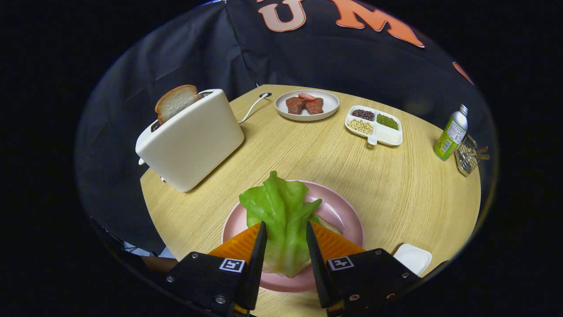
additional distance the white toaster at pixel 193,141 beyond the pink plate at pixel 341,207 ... 2 inches
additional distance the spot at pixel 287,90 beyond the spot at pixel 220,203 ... 13 inches
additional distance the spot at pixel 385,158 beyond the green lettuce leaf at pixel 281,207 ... 4 inches
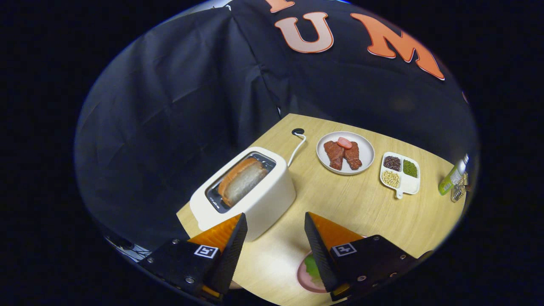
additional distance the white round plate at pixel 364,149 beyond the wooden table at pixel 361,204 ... 5 inches
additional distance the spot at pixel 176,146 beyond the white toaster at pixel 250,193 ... 17 inches
